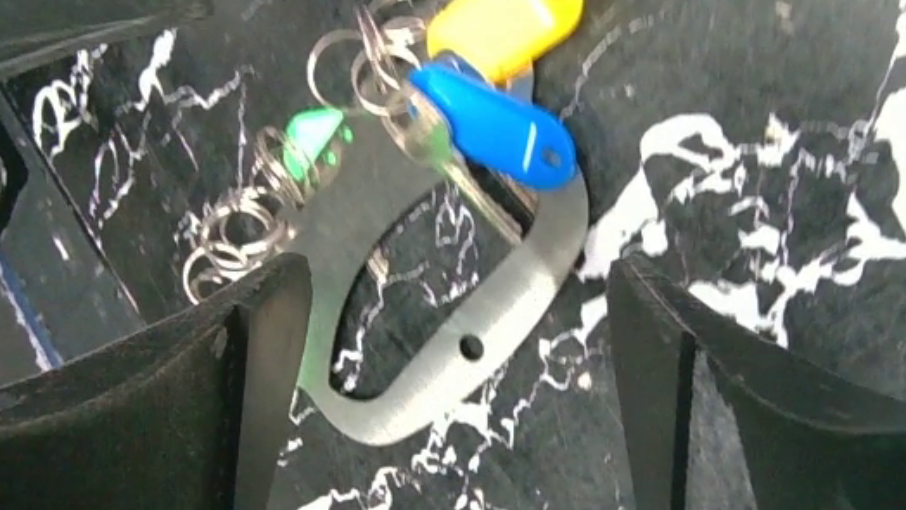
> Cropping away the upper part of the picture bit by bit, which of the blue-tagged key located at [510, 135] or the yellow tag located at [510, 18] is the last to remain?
the blue-tagged key
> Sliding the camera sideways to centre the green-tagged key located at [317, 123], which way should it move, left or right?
left
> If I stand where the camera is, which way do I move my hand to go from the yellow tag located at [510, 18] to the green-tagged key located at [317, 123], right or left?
left
